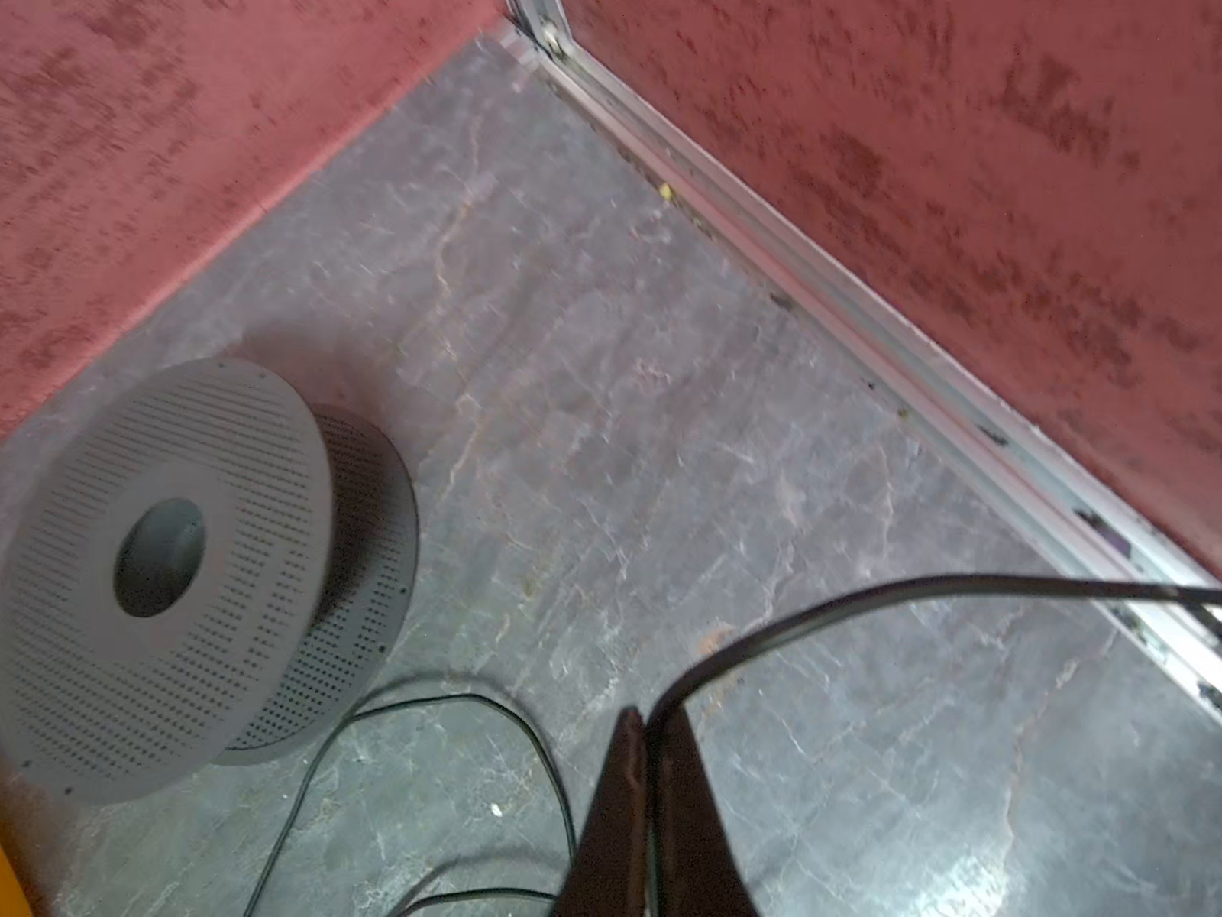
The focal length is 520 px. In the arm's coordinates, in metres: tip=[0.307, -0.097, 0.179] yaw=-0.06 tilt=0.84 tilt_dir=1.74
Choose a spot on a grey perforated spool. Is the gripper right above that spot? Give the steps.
Grey perforated spool: pixel (353, 632)
Going straight down, the gripper lands at: (720, 681)
Error right in the image ~ -0.204 m
Error up in the image ~ 0.022 m
Image right, in the arm's axes = (cos(yaw), sin(yaw)) = (cos(-0.06), sin(-0.06)) = (0.998, -0.060)
Image up, in the arm's axes = (-sin(yaw), cos(yaw)) = (0.060, 0.998)
Move = error right * image right + error up * image up = -0.204 * (0.998, -0.060) + 0.022 * (0.060, 0.998) = (-0.202, 0.034) m
New position = tip + move = (0.307, -0.097) + (-0.202, 0.034) = (0.105, -0.063) m
Length of the move = sqrt((-0.202)**2 + 0.034**2) = 0.205 m
Lined up (within 0.02 m)? 0.205 >= 0.02, so no
